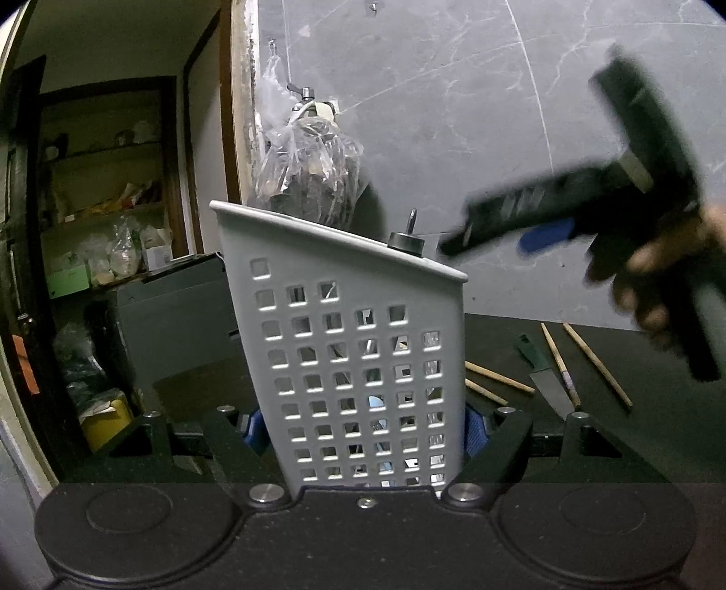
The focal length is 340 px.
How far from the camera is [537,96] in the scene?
0.376 m

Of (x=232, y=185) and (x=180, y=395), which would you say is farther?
(x=232, y=185)

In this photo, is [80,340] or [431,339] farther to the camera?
[80,340]

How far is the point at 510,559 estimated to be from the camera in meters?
0.042

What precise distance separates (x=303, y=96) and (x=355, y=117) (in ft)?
0.427

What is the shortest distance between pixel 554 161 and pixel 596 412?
35.0cm

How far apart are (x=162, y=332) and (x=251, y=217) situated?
1.069 meters

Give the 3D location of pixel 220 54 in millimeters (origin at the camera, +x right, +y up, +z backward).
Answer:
(-435, 754, -706)

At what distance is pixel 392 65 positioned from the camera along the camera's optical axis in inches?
20.83

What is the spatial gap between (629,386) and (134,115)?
7.650 feet

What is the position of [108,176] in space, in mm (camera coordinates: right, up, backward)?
(-1454, 762, -1362)

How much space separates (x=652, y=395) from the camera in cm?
22.0

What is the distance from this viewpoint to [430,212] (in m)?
0.574

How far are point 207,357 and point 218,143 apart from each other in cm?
89.4

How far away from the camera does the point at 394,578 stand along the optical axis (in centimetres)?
4.1

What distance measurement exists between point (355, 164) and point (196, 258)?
742mm

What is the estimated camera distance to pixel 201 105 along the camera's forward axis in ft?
4.281

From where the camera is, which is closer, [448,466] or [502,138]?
[448,466]

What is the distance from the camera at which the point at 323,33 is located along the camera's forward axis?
61.7cm

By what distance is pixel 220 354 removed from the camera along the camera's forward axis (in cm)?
110.1

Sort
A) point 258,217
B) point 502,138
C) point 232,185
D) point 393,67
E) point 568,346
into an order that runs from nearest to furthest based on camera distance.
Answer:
point 258,217, point 568,346, point 502,138, point 393,67, point 232,185

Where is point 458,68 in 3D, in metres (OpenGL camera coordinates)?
(0.148, 0.407, -0.444)

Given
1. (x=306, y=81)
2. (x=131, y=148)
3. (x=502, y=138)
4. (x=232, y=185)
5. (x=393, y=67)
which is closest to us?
(x=502, y=138)
